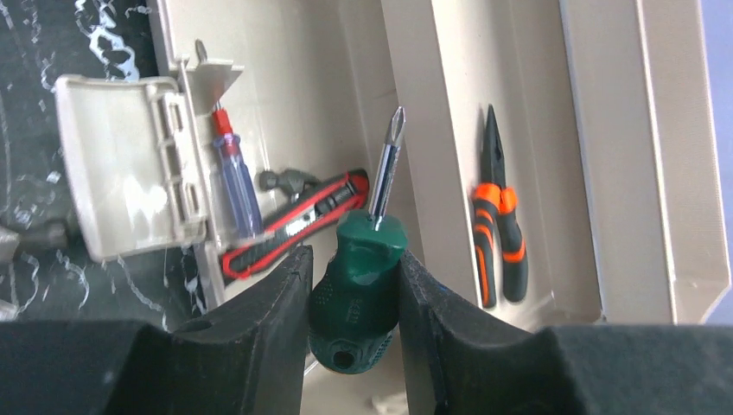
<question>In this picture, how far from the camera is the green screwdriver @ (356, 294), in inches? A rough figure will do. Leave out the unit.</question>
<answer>5</answer>
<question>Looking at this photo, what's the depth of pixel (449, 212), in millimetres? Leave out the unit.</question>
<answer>243</answer>
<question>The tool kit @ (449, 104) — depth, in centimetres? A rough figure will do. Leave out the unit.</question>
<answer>23</answer>
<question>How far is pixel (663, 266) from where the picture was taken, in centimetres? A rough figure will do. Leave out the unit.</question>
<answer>25</answer>
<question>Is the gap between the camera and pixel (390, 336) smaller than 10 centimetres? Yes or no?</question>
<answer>no</answer>
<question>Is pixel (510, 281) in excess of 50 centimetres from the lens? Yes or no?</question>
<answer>no</answer>
